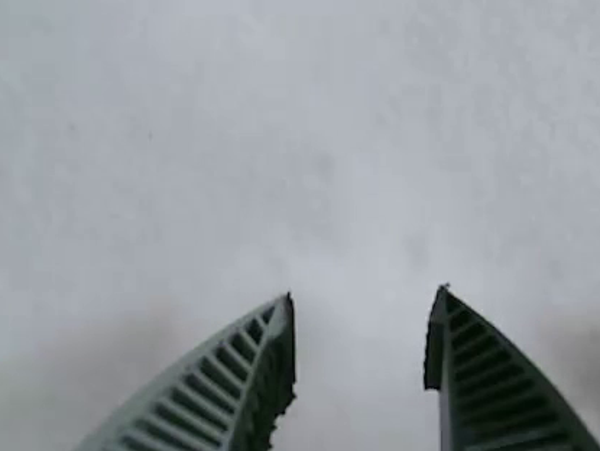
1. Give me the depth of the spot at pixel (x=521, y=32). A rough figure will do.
7 in
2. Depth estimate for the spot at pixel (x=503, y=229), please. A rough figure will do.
7 in
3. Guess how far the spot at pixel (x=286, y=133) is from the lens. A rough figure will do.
7 in
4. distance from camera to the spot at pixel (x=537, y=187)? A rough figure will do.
7 in
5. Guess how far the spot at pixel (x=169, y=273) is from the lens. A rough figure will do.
7 in
